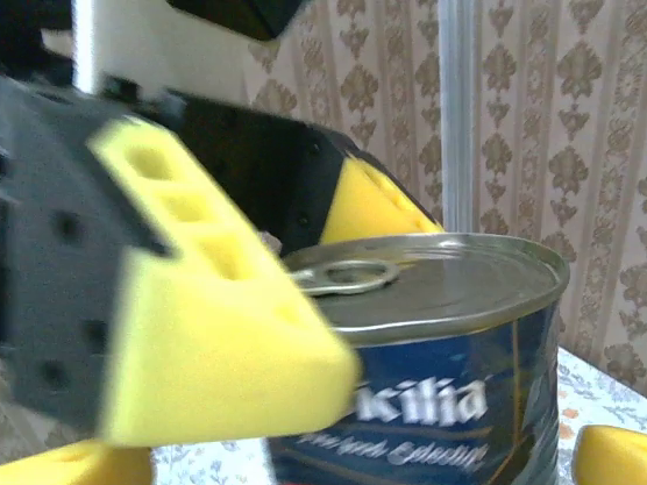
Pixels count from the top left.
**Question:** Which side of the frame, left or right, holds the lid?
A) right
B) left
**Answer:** A) right

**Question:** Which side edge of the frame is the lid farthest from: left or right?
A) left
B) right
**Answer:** A) left

